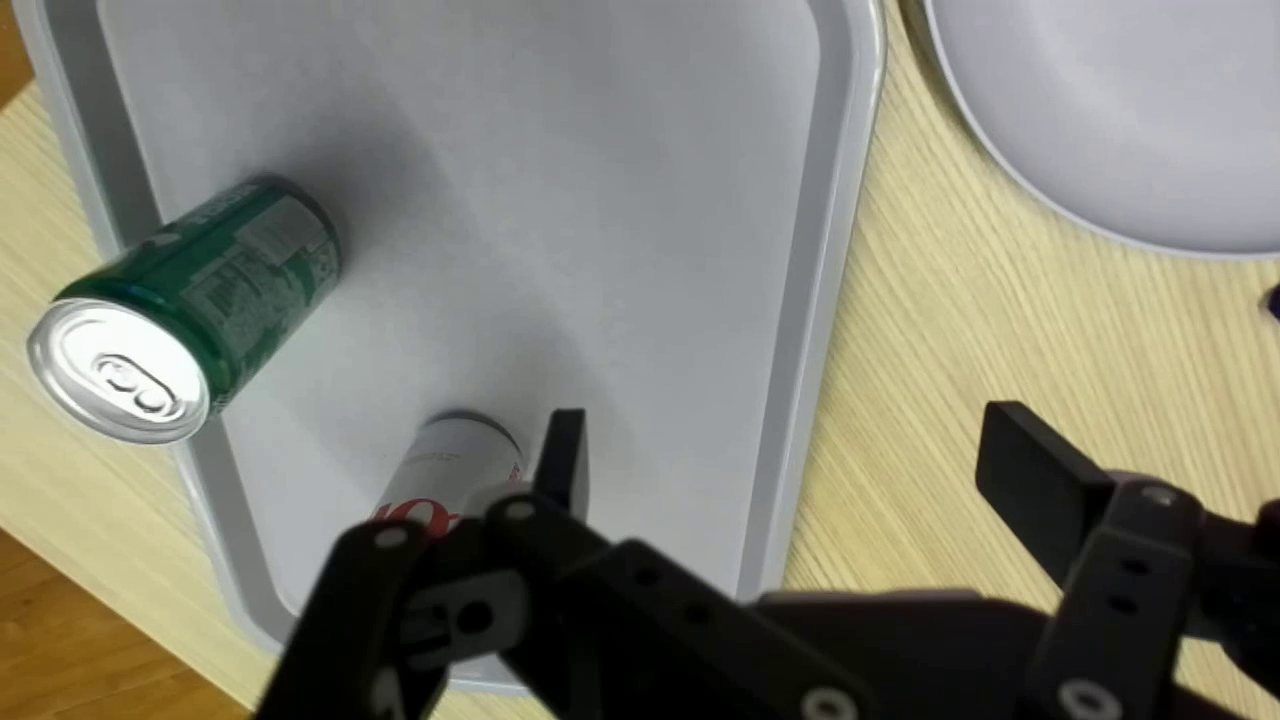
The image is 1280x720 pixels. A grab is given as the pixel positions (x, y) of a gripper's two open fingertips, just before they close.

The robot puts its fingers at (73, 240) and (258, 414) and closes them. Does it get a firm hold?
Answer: Yes

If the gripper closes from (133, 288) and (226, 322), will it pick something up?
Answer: No

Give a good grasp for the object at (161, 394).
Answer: [[81, 236], [268, 407]]

